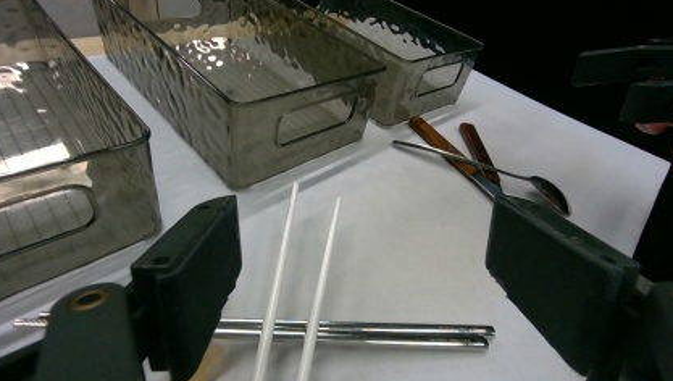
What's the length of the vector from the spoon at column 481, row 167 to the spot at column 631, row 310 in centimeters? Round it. distance from the spoon at column 481, row 167 to the spot at column 631, row 310 is roughly 29 centimetres
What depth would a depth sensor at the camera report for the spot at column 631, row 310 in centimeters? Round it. Relative to the camera, the spot at column 631, row 310 sits at a depth of 6 centimetres.
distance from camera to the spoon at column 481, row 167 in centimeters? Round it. The spoon at column 481, row 167 lies at roughly 34 centimetres from the camera.
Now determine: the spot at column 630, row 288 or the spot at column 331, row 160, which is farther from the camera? Of the pair the spot at column 630, row 288 and the spot at column 331, row 160, the one farther out is the spot at column 331, row 160.
